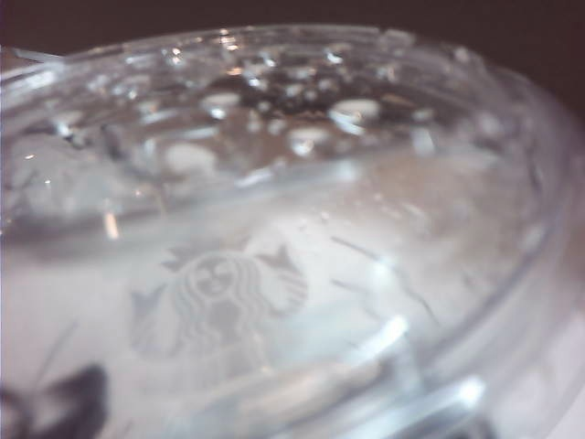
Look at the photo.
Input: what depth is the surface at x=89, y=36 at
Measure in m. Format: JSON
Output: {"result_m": 0.510}
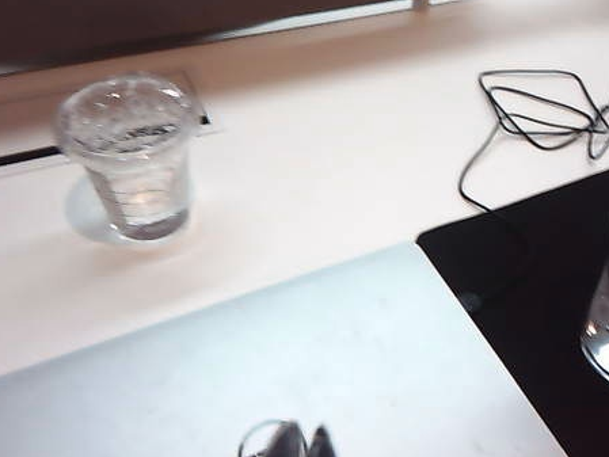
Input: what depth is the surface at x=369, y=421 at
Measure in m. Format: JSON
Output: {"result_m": 0.388}
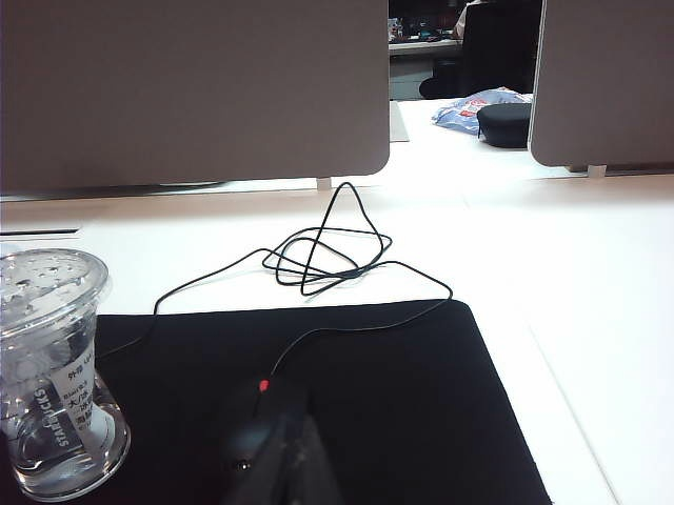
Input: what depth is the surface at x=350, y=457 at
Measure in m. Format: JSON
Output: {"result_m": 0.286}
